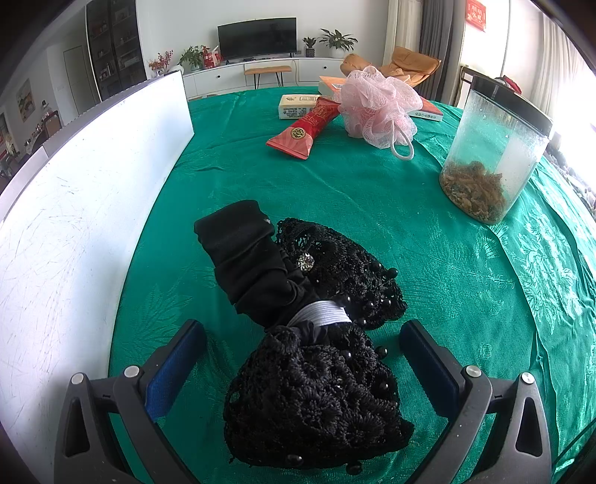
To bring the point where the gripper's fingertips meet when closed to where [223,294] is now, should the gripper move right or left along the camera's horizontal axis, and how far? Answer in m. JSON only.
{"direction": "left", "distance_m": 0.049}

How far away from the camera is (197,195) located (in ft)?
0.634

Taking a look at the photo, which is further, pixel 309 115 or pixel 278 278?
pixel 309 115

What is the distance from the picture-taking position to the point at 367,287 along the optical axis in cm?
10.5

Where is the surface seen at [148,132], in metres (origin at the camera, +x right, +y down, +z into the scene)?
(-0.146, -0.118, 0.160)

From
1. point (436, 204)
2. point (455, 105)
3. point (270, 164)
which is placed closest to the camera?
point (436, 204)

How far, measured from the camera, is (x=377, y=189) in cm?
19.3

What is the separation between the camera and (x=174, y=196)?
195mm

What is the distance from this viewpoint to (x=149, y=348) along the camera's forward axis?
0.114 meters

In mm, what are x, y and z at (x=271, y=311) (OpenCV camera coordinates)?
(-13, 23, 94)

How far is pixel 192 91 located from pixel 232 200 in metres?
2.823

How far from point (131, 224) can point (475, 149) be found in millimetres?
298

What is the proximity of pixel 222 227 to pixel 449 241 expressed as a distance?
0.558 feet

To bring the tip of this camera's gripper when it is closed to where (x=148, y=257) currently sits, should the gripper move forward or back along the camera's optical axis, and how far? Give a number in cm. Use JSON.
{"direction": "forward", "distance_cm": 2.4}

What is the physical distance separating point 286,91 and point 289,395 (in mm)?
484

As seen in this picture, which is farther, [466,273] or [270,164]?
[270,164]

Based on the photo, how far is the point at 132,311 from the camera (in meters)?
0.127

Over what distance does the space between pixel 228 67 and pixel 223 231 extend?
9.150 ft

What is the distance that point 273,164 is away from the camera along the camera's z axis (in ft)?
0.708

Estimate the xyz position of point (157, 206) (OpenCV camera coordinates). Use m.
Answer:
(-0.140, -0.048, 0.187)

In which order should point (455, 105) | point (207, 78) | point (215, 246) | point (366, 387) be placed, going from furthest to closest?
point (207, 78), point (455, 105), point (215, 246), point (366, 387)

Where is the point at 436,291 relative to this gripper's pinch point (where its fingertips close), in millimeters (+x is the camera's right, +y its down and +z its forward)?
(92, -10, 6)

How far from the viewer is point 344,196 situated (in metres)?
0.189

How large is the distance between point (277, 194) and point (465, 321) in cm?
17.6

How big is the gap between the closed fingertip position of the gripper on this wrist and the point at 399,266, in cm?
7.6

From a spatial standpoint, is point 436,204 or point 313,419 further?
point 436,204

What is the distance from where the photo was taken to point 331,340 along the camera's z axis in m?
0.085
